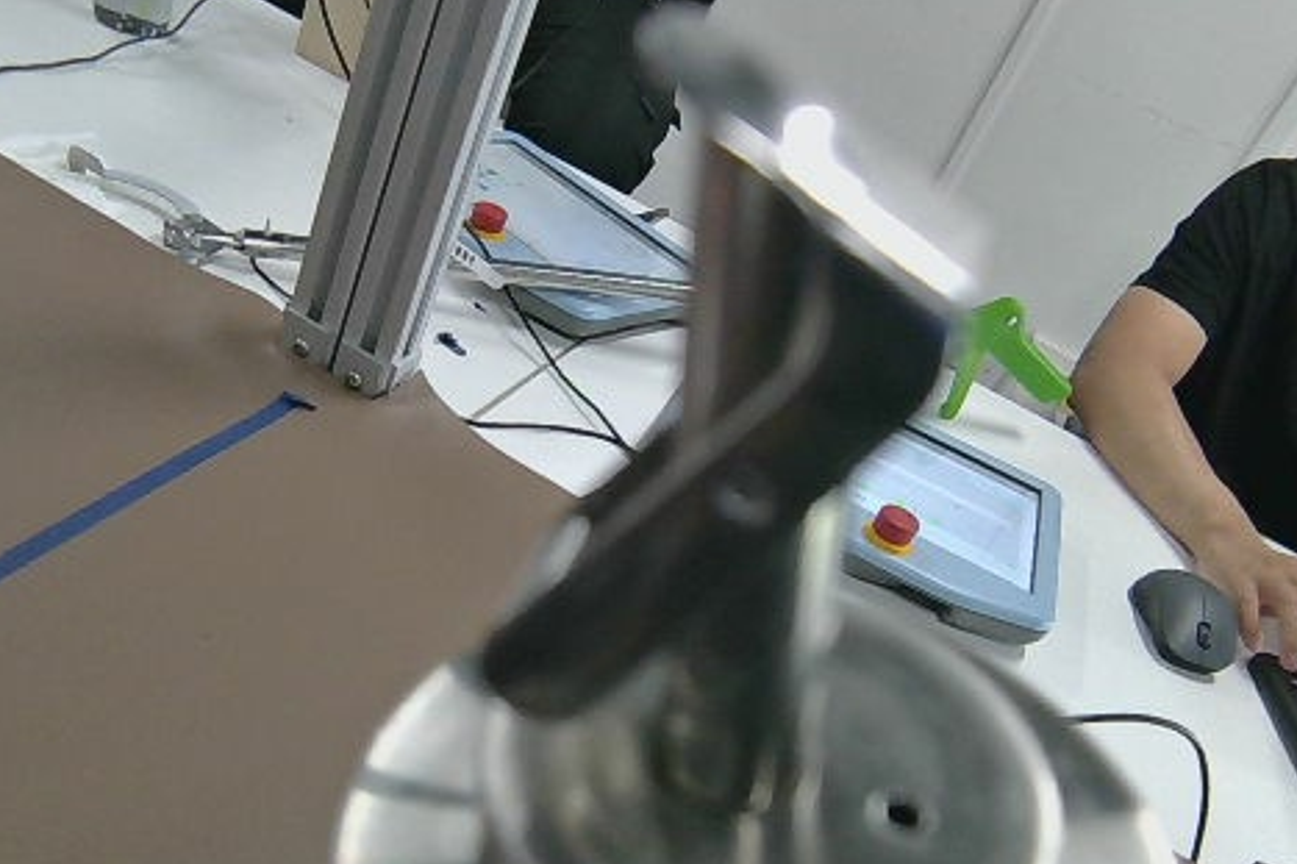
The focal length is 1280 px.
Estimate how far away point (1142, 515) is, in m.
1.121
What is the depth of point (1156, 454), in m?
1.145
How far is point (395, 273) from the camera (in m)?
0.603
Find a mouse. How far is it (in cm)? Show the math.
Position in the image: (1181, 609)
Endpoints: (1169, 571), (1212, 673)
Size in the image = √((1212 - 1169)² + (673 - 571)²) = 111 px
True size ≈ 8.7 cm
Distance from the camera = focal length · true size / size in the image = 1280 · 8.7 / 111 = 100.3 cm
